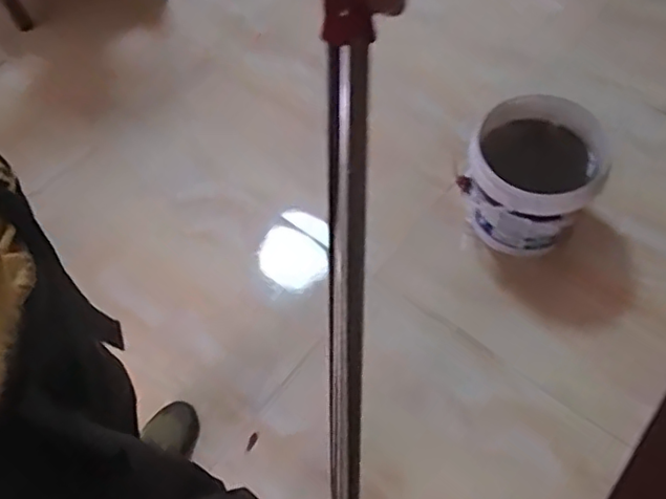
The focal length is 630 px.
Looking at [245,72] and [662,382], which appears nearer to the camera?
[662,382]

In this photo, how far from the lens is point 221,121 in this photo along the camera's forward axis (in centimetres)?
169.5

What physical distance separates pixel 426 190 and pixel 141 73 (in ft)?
2.963

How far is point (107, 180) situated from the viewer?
1628 mm

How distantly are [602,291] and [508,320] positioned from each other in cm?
20.7

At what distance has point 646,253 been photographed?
134.2 centimetres

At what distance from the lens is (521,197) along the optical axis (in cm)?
114.8

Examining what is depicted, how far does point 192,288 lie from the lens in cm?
144.2

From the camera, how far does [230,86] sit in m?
1.735

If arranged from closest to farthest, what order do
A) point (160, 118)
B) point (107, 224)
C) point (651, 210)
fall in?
point (651, 210) < point (107, 224) < point (160, 118)

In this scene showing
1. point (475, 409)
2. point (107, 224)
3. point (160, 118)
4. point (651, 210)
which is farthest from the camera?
point (160, 118)

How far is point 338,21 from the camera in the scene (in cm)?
29.8

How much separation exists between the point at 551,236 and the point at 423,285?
29.4 centimetres

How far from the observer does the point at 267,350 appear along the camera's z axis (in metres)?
1.326

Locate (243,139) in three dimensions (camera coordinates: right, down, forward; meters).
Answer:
(-0.231, -0.284, 1.640)

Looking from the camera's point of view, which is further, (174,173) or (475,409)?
(174,173)

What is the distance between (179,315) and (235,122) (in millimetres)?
560

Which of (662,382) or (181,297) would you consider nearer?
(662,382)

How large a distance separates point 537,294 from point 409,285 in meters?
0.278

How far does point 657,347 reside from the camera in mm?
1241

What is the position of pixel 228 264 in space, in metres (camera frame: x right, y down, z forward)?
(-0.242, 0.035, 1.464)

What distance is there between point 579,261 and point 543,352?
0.733ft

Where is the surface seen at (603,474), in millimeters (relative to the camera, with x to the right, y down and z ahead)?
(493, 410, 1119)
